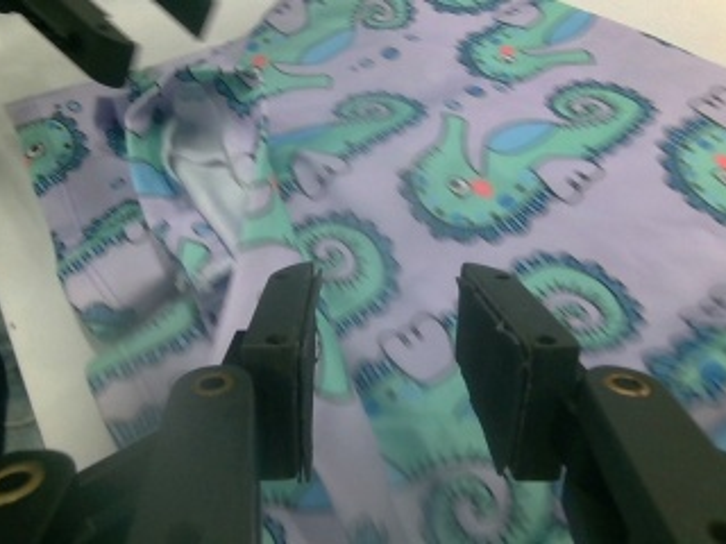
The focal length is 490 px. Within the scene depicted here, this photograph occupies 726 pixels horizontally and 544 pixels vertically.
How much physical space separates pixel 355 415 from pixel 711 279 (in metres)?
0.133

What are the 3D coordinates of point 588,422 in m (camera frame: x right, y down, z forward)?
(0.030, 0.020, 0.066)

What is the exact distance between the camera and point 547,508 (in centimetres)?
12.4

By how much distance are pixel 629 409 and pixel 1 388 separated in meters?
0.309

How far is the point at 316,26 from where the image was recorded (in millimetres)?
258

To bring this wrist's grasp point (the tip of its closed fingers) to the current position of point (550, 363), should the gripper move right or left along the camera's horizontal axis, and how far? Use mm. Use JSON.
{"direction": "right", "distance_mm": 23}

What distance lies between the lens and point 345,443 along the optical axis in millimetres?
136

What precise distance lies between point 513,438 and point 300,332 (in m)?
0.037

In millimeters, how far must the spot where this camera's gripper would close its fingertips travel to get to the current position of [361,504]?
57

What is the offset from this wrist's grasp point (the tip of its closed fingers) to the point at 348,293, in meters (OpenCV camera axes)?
(-0.010, 0.001, 0.063)

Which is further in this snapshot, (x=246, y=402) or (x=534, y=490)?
(x=534, y=490)

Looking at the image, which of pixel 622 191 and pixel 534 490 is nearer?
pixel 534 490

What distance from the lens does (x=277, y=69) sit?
247 millimetres

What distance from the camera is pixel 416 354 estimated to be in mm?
165

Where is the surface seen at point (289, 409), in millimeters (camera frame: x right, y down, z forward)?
(-11, 20, 72)

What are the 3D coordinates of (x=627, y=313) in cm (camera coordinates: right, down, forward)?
(9.0, 1.4, 17.0)

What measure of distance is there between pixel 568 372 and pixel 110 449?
0.146 metres

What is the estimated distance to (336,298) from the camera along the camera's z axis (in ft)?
0.574

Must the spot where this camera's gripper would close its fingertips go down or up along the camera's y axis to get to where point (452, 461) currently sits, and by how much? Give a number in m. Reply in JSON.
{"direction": "down", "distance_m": 0.049}

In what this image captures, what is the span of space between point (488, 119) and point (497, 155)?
2.5 centimetres

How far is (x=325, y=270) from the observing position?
0.179 m

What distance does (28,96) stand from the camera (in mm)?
276

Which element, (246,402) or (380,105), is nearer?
(246,402)

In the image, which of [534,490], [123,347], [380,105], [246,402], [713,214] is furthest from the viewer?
[380,105]

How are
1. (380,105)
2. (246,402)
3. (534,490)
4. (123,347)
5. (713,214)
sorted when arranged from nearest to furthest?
(246,402) < (534,490) < (123,347) < (713,214) < (380,105)

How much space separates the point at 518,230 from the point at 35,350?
0.186 meters

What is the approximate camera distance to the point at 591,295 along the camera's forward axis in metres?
0.175
